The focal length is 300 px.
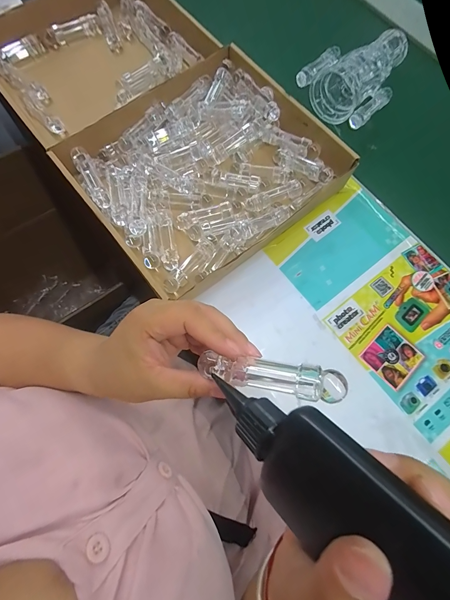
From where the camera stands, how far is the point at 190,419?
0.377 metres

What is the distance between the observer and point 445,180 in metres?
0.456

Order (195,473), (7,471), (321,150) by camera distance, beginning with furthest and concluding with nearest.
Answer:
(321,150)
(195,473)
(7,471)

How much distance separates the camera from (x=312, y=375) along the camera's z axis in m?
0.186

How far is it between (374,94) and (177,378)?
0.518 meters

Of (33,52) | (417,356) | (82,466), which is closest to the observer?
(82,466)

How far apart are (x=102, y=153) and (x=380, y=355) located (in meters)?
0.473

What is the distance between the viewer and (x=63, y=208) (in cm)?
82.2

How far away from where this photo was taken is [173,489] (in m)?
0.246

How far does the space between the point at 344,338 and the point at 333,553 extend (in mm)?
299

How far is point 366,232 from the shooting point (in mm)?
421

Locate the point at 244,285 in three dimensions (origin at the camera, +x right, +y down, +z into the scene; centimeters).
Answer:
(2.7, -1.9, 40.1)

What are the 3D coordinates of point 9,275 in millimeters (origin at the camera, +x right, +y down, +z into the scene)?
(-664, -77, 927)

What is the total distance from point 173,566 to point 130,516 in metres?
0.043

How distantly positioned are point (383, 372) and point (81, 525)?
1.135ft

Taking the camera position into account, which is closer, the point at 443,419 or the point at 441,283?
the point at 443,419

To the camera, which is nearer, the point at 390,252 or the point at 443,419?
the point at 443,419

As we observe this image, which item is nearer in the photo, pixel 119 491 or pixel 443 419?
pixel 119 491

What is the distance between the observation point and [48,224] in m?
0.849

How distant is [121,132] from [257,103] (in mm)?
198

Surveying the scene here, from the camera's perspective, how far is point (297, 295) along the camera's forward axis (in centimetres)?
39.6

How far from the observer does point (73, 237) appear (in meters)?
0.929

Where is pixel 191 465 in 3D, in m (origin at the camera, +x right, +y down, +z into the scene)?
(-0.038, 0.189, 0.338)
